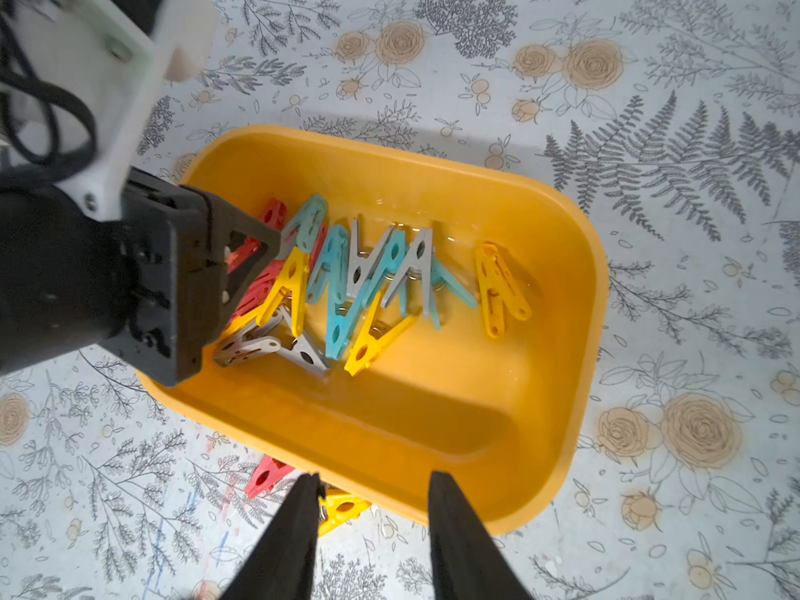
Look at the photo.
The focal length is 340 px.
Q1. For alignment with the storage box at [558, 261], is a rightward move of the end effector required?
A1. yes

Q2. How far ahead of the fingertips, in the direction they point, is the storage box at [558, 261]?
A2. 12.0 centimetres

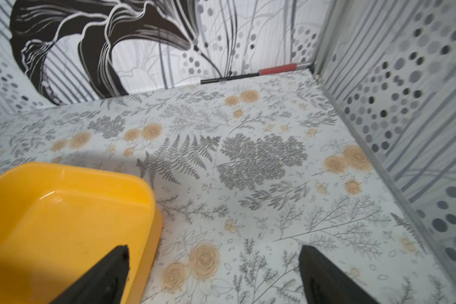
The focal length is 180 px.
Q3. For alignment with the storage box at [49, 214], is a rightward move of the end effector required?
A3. no

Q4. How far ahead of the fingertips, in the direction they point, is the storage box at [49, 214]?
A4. 14.9 centimetres

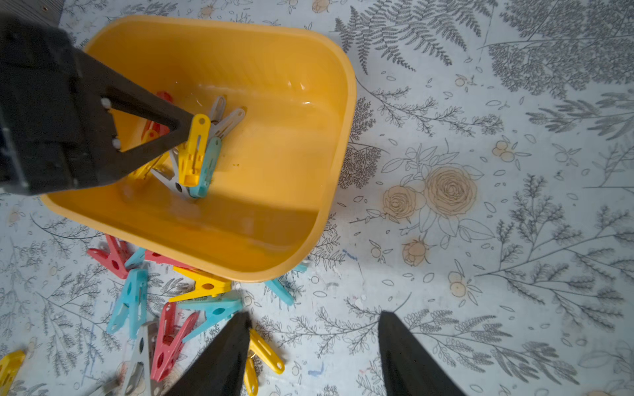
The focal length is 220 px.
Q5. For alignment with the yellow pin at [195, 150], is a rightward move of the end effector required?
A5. no

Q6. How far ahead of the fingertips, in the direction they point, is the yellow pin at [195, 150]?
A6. 13.8 centimetres

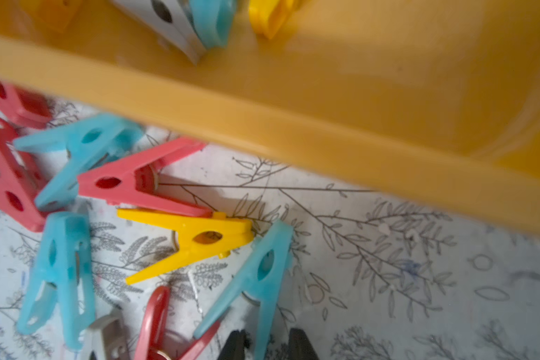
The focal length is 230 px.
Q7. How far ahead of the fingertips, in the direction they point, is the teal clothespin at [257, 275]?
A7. 1.1 centimetres

